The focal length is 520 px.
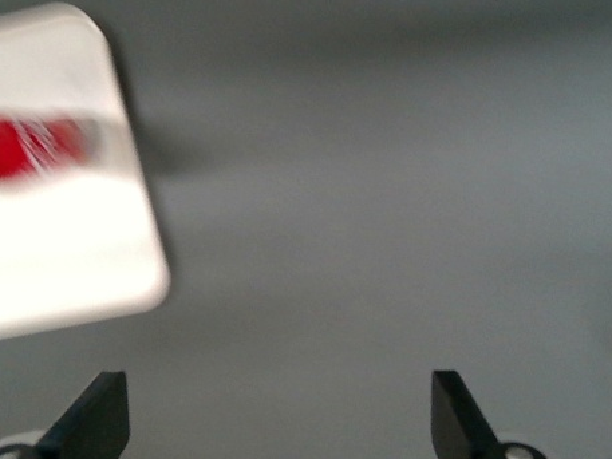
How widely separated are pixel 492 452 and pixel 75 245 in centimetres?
45.1

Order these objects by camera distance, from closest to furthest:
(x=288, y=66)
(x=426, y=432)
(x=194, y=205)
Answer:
(x=288, y=66) < (x=194, y=205) < (x=426, y=432)

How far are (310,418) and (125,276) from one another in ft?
0.721

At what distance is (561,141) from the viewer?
43.3 centimetres

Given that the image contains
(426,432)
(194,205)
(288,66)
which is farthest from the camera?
(426,432)

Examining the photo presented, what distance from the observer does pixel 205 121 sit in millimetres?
446

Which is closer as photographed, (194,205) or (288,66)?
(288,66)

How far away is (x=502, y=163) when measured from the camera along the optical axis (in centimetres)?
43.9

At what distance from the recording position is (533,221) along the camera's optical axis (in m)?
0.449

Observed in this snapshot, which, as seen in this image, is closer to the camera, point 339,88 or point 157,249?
point 339,88

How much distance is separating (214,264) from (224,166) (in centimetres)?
9.0

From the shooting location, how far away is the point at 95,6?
430 mm

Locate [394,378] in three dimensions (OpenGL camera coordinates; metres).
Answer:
(0.082, -0.138, -0.487)

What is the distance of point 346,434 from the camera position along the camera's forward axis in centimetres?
50.3

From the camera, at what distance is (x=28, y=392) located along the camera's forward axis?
513mm

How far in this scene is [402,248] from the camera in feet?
1.510

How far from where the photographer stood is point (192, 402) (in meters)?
0.505

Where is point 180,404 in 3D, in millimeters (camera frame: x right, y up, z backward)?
(-122, -169, -506)

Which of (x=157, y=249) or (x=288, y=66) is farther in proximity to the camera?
(x=157, y=249)

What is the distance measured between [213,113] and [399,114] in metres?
0.160

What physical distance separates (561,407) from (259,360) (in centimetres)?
28.5

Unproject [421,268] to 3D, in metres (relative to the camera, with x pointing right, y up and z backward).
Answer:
(0.103, -0.034, -0.463)

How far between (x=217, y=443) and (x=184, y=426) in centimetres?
3.7
